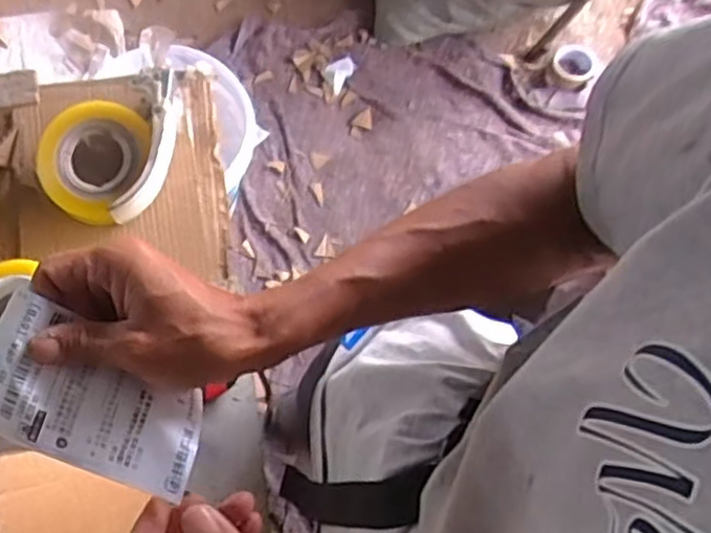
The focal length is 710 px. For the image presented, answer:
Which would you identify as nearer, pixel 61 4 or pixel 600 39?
pixel 61 4

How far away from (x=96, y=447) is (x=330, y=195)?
4.108 ft

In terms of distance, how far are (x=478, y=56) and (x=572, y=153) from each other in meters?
1.31

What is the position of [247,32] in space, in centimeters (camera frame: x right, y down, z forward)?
(-25.1, -53.9, 160.3)

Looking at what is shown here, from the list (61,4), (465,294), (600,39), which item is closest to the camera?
(465,294)

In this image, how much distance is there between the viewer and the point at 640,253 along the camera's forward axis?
0.33 meters

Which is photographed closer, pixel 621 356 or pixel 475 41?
pixel 621 356

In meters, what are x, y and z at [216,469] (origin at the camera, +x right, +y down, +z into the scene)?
(-0.139, 0.199, 0.693)

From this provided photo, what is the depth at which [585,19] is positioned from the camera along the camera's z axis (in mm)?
1760

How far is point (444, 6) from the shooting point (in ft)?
5.46

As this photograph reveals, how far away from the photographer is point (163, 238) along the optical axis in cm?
73.7

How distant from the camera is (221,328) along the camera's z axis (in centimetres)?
36.4

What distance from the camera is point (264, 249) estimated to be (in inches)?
58.76

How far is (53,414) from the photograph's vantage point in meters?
0.36

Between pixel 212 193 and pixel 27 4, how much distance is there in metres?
1.19

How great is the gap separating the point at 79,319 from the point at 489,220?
242 millimetres

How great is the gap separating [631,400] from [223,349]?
0.597 ft

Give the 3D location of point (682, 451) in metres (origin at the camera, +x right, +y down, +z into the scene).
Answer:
(0.106, 0.062, 0.272)

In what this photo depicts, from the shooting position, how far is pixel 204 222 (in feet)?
2.42

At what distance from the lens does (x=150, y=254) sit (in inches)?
14.37

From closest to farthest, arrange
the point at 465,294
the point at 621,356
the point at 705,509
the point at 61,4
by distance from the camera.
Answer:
the point at 705,509 → the point at 621,356 → the point at 465,294 → the point at 61,4

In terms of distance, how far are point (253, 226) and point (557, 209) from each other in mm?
1104
